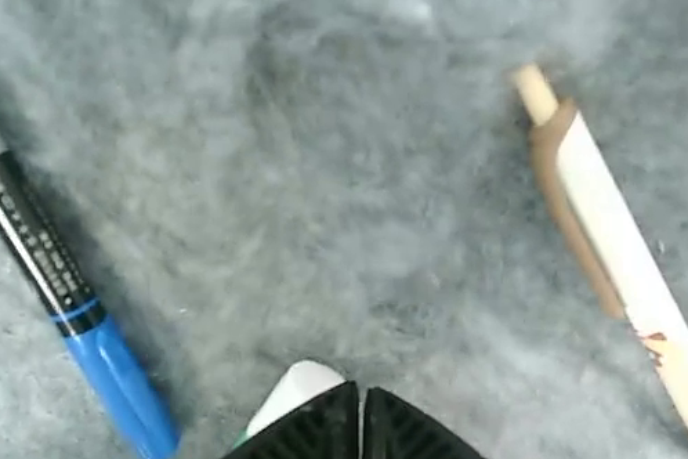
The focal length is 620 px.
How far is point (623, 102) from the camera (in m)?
0.127
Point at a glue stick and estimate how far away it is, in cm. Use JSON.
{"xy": [294, 386], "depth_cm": 14.8}
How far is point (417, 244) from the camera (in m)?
0.141
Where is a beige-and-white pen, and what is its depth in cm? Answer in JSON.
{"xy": [641, 288], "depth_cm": 13.8}
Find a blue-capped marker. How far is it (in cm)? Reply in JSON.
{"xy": [82, 325], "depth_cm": 14.0}
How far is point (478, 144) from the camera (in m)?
0.130
